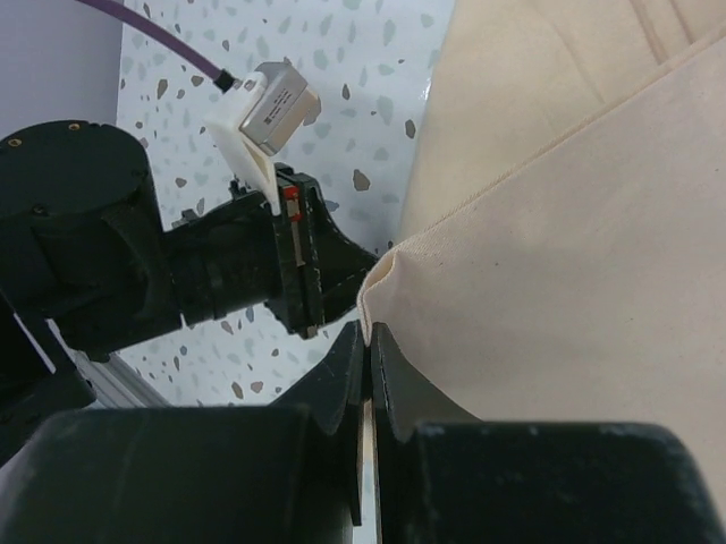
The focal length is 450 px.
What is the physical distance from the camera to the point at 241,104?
0.22 m

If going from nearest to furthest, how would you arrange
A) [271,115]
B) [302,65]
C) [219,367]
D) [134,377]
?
[271,115] → [302,65] → [219,367] → [134,377]

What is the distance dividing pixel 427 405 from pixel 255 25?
40.8 cm

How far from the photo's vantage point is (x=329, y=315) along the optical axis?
29.7 centimetres

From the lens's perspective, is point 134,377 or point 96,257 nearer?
point 96,257

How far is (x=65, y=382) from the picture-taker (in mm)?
199

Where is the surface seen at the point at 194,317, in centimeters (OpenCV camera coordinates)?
(-9.8, 2.1, 24.5)

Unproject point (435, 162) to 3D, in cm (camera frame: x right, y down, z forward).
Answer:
(4.6, -8.5, 32.5)

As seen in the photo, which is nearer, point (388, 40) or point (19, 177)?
point (19, 177)

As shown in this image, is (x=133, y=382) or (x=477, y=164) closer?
(x=477, y=164)

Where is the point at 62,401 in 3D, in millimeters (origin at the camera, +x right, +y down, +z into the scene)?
(-142, 56, 202)

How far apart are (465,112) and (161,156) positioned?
35.0cm

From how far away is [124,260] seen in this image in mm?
191

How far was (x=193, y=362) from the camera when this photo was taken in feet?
1.74

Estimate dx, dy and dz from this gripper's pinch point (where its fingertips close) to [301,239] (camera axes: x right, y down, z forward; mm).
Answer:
(-40, -41, 110)

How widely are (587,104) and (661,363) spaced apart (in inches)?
6.09

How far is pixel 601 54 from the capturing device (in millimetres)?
258

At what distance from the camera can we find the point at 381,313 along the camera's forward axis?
6.15 inches

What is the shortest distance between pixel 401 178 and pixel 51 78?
1.424 ft

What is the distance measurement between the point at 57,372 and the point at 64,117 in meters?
0.46

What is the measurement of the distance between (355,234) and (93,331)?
209 millimetres

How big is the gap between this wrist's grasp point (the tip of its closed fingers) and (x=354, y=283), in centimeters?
16.0

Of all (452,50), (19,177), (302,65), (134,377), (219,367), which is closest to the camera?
(19,177)

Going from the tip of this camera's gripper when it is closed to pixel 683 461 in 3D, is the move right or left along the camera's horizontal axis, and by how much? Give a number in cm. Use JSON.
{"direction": "right", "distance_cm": 2.4}

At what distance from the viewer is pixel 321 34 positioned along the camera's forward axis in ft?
1.16

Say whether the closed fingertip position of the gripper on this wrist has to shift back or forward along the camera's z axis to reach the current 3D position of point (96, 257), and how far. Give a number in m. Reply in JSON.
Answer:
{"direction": "forward", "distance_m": 0.032}

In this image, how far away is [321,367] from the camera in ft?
0.33
